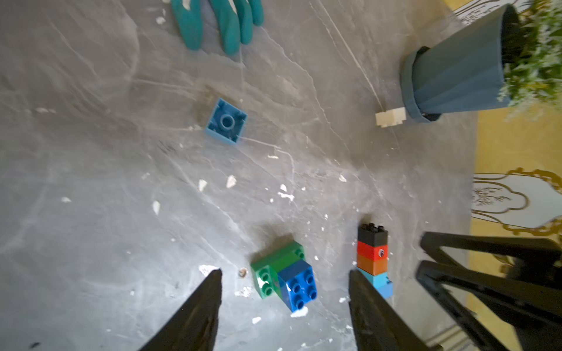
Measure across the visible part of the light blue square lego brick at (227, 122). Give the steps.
Actual size ≈ 3.2 cm
Edges: (211, 115), (243, 129)
Size in pixels = √((243 - 211)² + (129 - 115)²) = 35 px
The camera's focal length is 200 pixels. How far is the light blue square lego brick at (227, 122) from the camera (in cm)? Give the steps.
Distance = focal length · actual size / size in pixels = 200 · 3.2 / 35 = 18.3 cm
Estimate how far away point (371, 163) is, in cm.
32.8
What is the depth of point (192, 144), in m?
0.20
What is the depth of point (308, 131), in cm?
26.3
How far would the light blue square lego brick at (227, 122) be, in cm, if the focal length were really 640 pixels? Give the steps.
Distance = focal length · actual size / size in pixels = 640 · 3.2 / 35 = 58.5 cm
